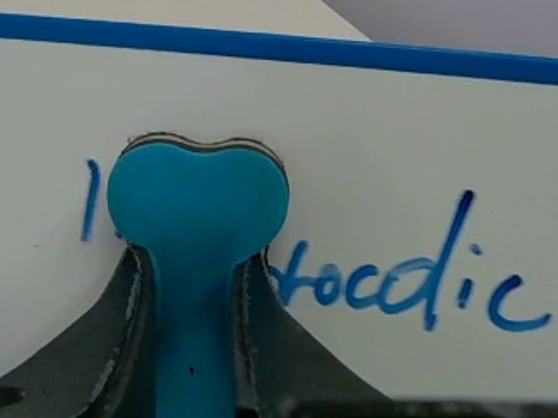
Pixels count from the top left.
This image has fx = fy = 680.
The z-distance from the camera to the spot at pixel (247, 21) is 57.6 centimeters.
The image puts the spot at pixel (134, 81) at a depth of 14.4 centimeters.
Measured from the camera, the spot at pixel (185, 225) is 12.9 centimeters away.
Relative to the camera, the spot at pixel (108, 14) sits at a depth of 50.9 centimeters.
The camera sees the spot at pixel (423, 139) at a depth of 14.8 centimeters.
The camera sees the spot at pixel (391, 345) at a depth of 15.9 centimeters.
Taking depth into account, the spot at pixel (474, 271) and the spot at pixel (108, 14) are 42.9 centimeters apart.
